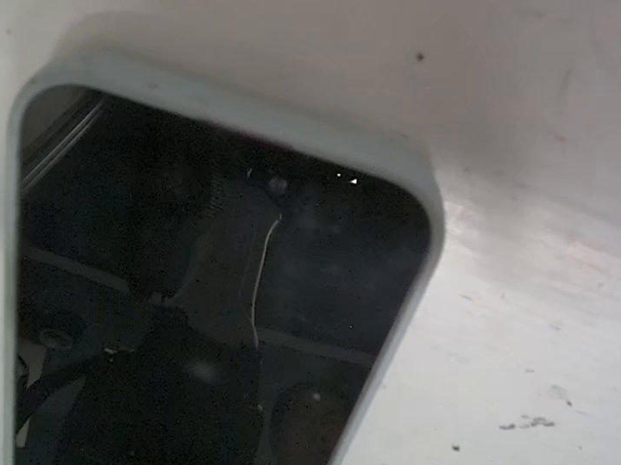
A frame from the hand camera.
Query: the phone at (209, 353) vs the point at (366, 28), which is further away
Result: The phone at (209, 353)
Query: So how far away from us is the point at (110, 161) in this picture, in meters? A rough figure will do.
Result: 0.09 m
Query: Range to the point at (178, 271), in meters? A rough figure will do.
Result: 0.11 m
Query: What's the camera's distance to the point at (254, 242), in meters? A rough figure will do.
Result: 0.10 m
Query: From the phone at (209, 353), how far is the point at (178, 271), in meters? A rough figure will do.
Result: 0.02 m
Query: How much distance separates the camera from the point at (264, 200), in meters? A rough figure will do.
Result: 0.10 m
Query: Range to the point at (279, 245), in meters? A rough figure will do.
Result: 0.10 m
Query: Does the gap between the lens and the point at (408, 151) exceed 0.05 m?
Result: Yes
